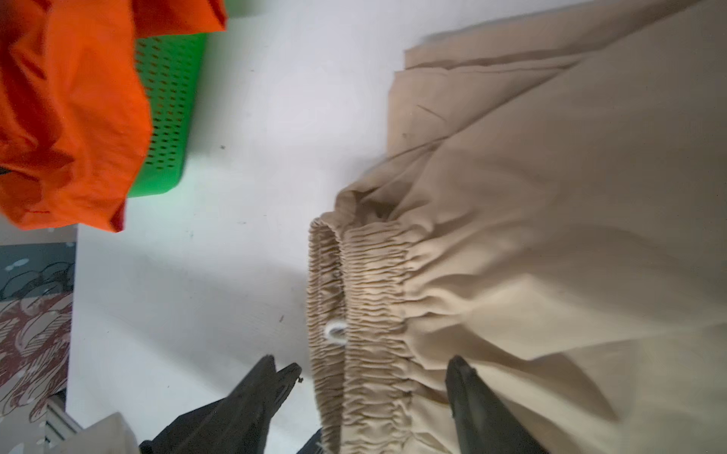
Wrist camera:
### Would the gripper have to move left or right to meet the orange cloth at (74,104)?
left

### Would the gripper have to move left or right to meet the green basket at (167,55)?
left

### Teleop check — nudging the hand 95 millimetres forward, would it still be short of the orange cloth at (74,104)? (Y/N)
Y

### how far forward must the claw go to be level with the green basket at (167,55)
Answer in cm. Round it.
roughly 24 centimetres

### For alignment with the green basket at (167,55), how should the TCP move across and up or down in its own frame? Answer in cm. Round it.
left by 19 centimetres, up by 11 centimetres

